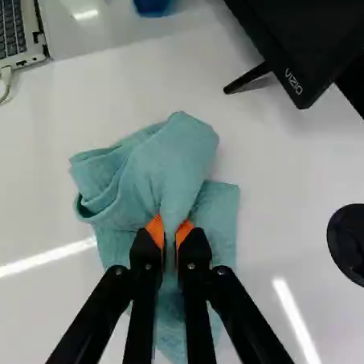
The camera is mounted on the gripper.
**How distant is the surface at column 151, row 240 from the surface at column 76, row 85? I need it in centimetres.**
Taking depth into account, the surface at column 76, row 85 and the surface at column 151, row 240 are 26.7cm apart.

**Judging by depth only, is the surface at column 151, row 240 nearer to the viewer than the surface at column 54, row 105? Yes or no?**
yes

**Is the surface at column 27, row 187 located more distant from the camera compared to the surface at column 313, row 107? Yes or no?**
no

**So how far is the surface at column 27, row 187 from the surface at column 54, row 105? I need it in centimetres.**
The vector from the surface at column 27, row 187 to the surface at column 54, row 105 has a length of 12.2cm.

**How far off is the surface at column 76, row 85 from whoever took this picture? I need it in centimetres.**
Seen from the camera, the surface at column 76, row 85 lies at a depth of 27.5cm.

